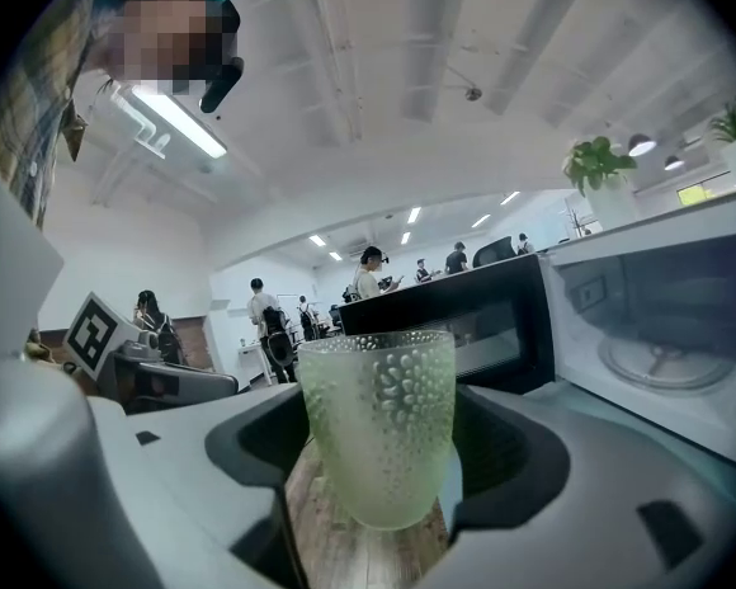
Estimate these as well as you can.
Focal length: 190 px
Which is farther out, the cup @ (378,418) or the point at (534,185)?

The point at (534,185) lies farther out.

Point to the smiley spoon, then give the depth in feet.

I can't find the smiley spoon in this picture.

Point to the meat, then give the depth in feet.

I don't see any meat in this image.

